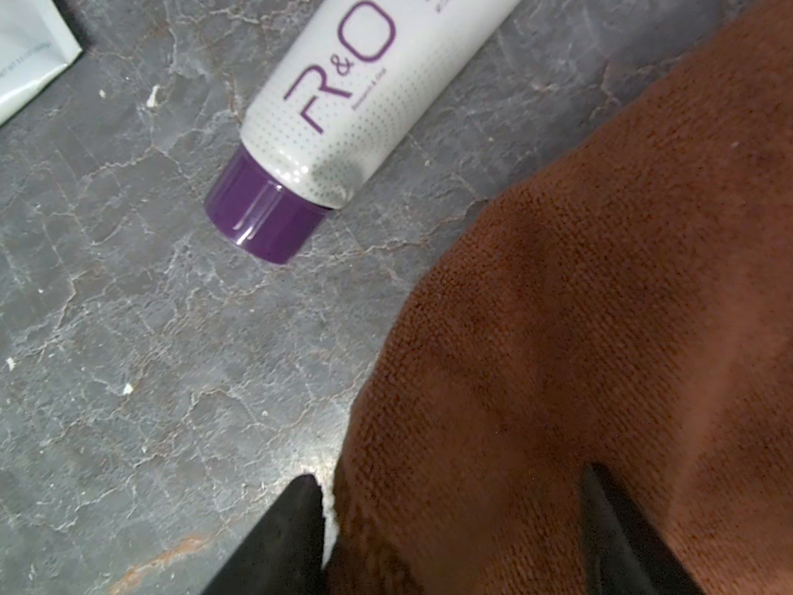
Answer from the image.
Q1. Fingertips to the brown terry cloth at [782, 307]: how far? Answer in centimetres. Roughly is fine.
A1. About 8 cm straight-line.

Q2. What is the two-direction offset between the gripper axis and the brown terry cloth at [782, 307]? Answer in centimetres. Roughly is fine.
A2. Shift 7 cm right and 3 cm up.

